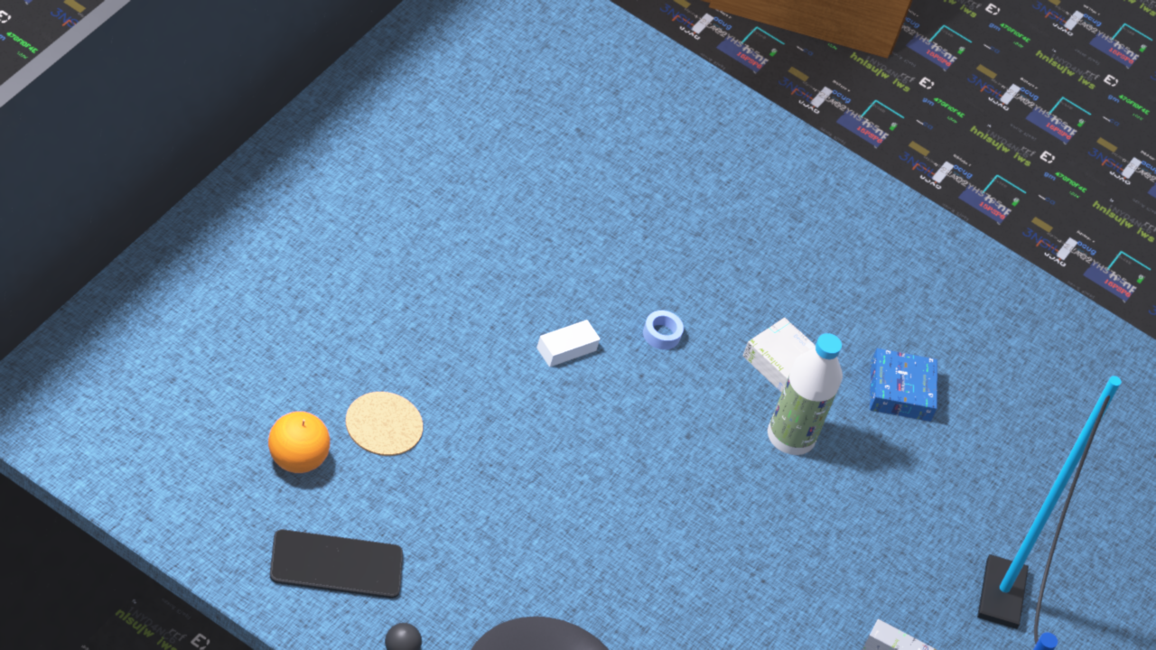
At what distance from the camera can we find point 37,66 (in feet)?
11.343

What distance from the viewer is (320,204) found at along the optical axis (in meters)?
4.058

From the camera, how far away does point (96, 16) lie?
352.0 centimetres

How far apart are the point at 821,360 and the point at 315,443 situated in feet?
2.027

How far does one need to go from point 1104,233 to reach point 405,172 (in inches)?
74.48

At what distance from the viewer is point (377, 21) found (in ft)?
14.021

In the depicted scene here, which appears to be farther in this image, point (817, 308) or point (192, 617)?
point (192, 617)

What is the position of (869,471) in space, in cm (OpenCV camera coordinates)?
(36.3, 18.3, 396.0)

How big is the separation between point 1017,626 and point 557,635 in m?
0.574

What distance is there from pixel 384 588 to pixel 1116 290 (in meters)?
2.206

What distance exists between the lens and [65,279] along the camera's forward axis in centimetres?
383.8

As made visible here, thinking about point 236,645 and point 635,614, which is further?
point 236,645

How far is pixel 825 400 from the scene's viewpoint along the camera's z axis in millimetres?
3872

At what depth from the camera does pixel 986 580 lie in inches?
152.42

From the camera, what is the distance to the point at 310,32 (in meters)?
4.079

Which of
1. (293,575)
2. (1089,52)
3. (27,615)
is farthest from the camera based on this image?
(1089,52)

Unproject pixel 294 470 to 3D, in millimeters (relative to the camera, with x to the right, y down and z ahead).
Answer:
(-335, 173, 3761)
